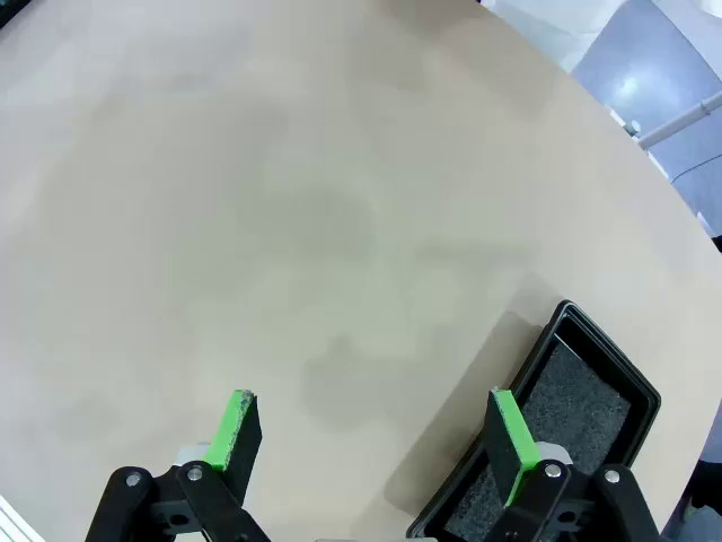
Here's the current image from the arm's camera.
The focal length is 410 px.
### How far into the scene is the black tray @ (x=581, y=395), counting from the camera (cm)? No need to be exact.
around 26 centimeters

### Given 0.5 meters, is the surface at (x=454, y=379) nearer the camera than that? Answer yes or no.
yes

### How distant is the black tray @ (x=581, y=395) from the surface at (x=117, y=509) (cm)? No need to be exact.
around 29 centimeters

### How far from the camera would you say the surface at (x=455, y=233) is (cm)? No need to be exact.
around 27 centimeters

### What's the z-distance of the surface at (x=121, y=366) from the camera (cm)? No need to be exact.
around 22 centimeters

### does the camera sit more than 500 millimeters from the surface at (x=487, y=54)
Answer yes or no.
no

